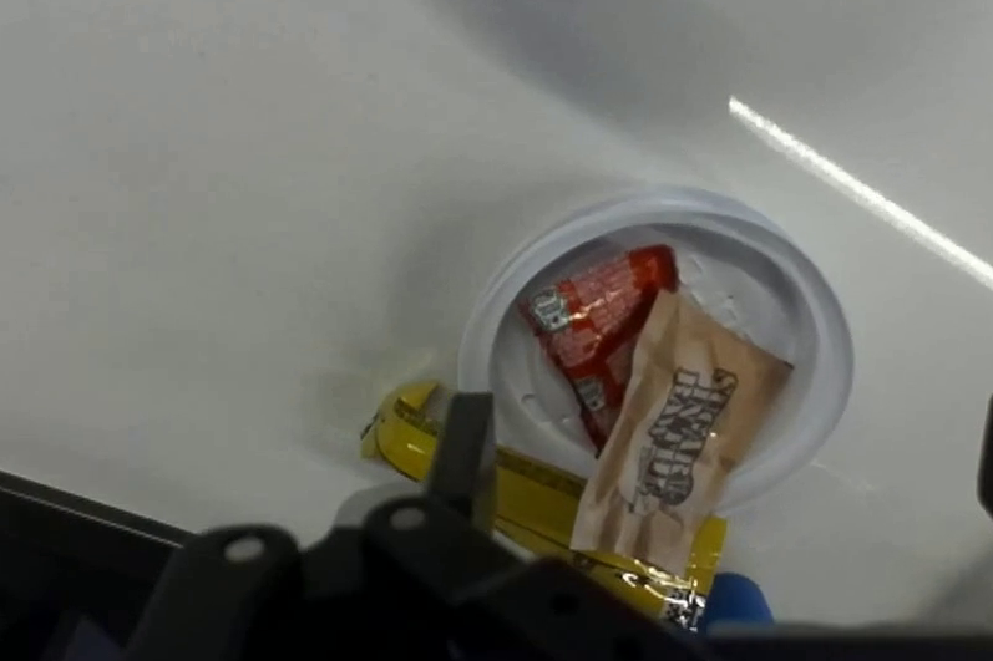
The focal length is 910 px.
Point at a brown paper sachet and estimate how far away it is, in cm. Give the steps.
Pixel: (708, 384)
Endpoints: (615, 551), (727, 329)
Span in the image = sqrt((727 - 615)^2 + (551 - 329)^2) = 249 px
Real span ≈ 5.8 cm
Distance = focal length * real span / span in the image = 910 * 5.8 / 249 = 21.2 cm
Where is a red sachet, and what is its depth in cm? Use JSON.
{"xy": [586, 315], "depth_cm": 20.4}
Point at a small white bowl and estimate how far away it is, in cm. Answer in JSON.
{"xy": [746, 274], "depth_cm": 21.1}
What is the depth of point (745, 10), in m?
0.201
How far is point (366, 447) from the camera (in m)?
0.228
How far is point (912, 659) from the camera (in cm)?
9.2
